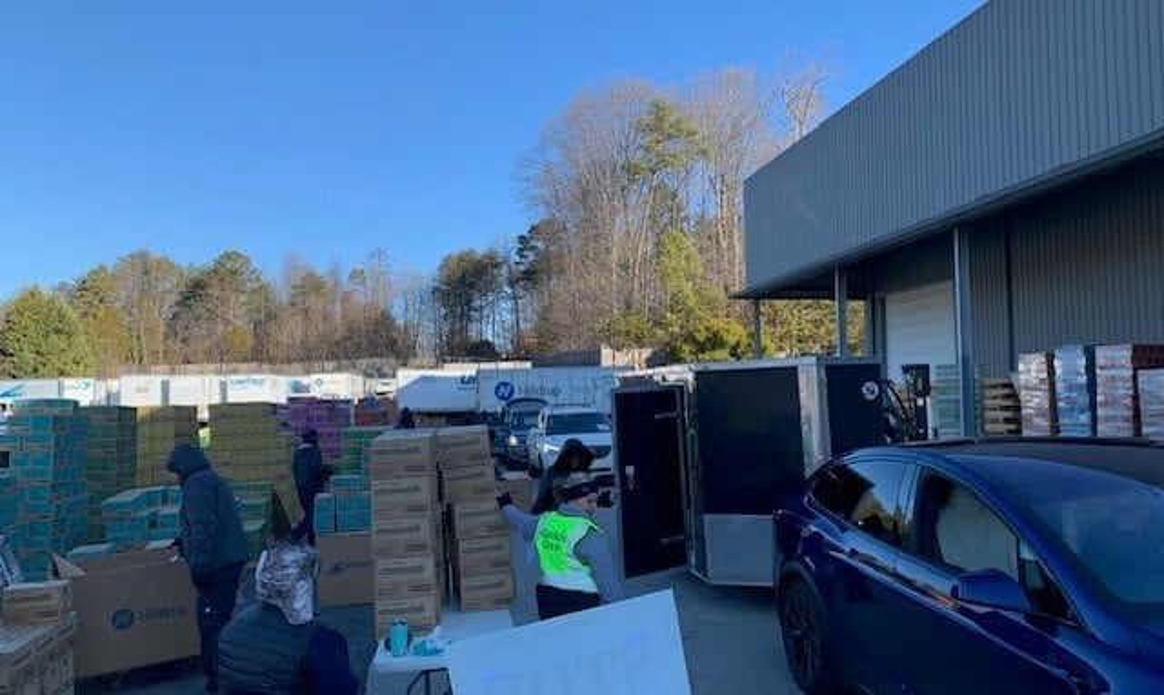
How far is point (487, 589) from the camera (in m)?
5.520
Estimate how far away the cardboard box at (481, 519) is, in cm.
571.5
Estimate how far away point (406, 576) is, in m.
5.168
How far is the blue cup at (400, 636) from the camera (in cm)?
441.0
